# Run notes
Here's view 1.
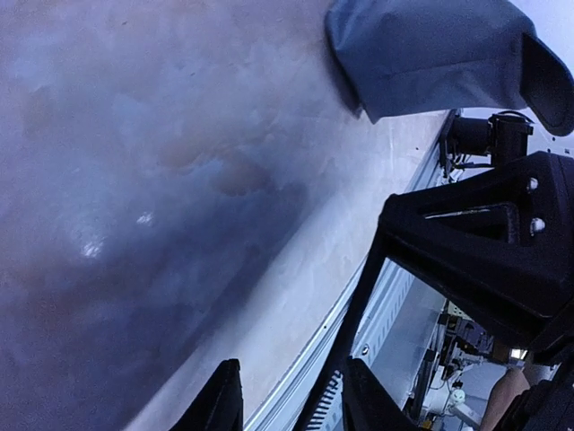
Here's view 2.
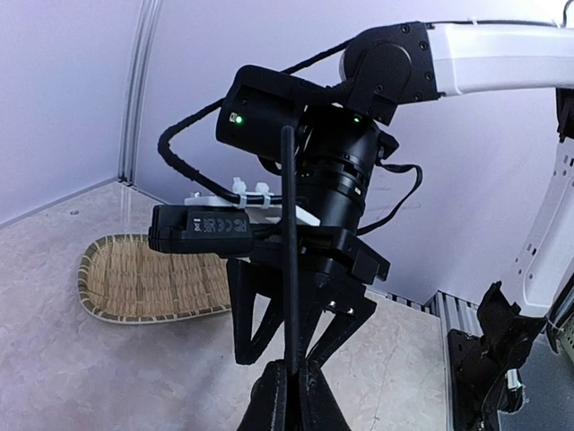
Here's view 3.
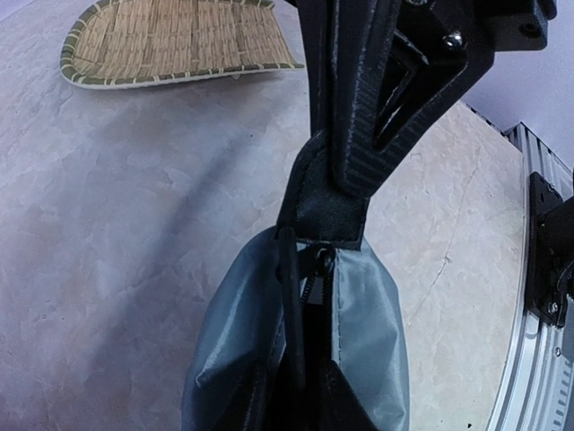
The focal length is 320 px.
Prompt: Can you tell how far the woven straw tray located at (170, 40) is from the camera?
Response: 26.6 centimetres

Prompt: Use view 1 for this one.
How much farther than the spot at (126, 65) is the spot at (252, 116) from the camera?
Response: 4.1 centimetres

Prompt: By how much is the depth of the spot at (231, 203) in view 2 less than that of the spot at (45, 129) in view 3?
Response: 4.0 centimetres

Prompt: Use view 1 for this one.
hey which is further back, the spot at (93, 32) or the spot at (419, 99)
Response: the spot at (419, 99)

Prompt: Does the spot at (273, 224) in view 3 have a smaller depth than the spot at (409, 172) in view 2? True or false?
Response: true

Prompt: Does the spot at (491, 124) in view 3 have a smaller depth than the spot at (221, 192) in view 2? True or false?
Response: false

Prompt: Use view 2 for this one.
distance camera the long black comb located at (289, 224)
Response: 9.8 centimetres

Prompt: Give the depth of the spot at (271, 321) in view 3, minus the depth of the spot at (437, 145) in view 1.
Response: -29.7 centimetres

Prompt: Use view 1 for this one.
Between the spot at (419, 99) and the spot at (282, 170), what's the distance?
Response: 8.0 centimetres

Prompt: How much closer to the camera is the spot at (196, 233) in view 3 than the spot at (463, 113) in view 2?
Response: 24.7 centimetres

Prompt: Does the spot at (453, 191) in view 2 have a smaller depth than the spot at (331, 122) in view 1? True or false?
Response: false

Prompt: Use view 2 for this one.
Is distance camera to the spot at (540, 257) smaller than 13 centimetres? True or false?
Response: false

